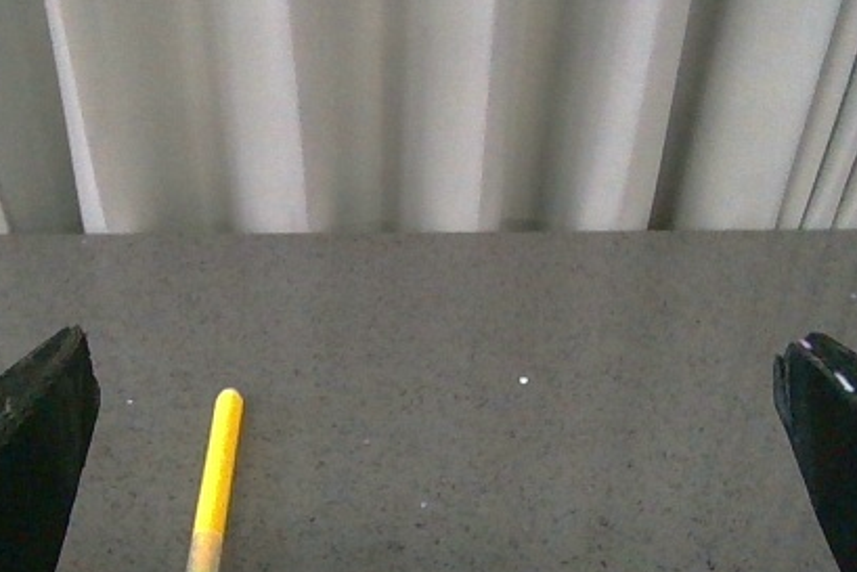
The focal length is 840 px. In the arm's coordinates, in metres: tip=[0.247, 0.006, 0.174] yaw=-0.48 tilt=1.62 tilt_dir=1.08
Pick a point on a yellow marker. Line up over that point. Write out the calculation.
Yellow marker: pixel (216, 482)
Spot straight below the gripper: below the image
Offset right in the image: about -0.089 m
Offset up in the image: about 0.238 m
Image right, in the arm's axes = (cos(yaw), sin(yaw)) = (cos(-0.48), sin(-0.48)) = (0.887, -0.462)
Image up, in the arm's axes = (-sin(yaw), cos(yaw)) = (0.462, 0.887)
Move = offset right * image right + offset up * image up = -0.089 * (0.887, -0.462) + 0.238 * (0.462, 0.887) = (0.031, 0.252) m
Target = tip + move = (0.247, 0.006) + (0.031, 0.252) = (0.278, 0.258) m
Length of the move = sqrt(0.031^2 + 0.252^2) = 0.254 m
Already lined up (within 0.02 m)? 0.254 >= 0.02, so no
